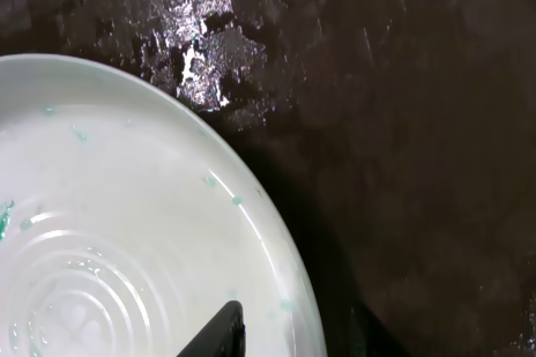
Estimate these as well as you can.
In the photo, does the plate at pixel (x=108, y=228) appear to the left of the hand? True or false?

True.

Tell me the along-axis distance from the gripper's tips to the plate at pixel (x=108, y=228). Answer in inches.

Approximately 1.6in.

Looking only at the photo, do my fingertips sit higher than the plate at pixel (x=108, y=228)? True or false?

False.

